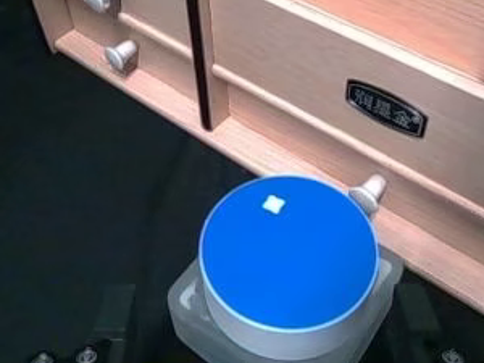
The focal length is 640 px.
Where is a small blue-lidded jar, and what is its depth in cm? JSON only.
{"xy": [287, 244], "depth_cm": 19.1}
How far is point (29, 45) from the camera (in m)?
0.345
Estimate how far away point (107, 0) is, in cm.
27.8
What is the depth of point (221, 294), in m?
0.181
